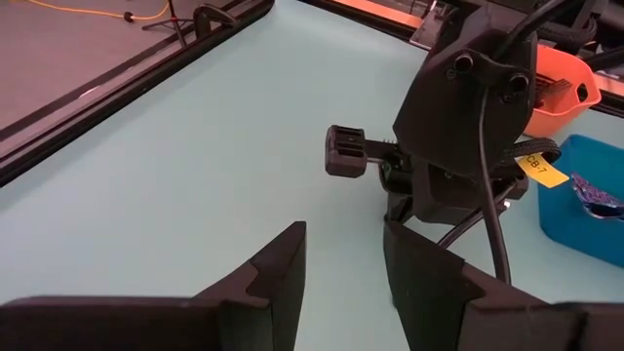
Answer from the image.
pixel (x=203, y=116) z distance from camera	42 cm
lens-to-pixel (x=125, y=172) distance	35 cm
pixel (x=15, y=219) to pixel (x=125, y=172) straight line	10 cm
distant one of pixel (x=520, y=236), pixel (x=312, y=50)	Pixel (x=312, y=50)
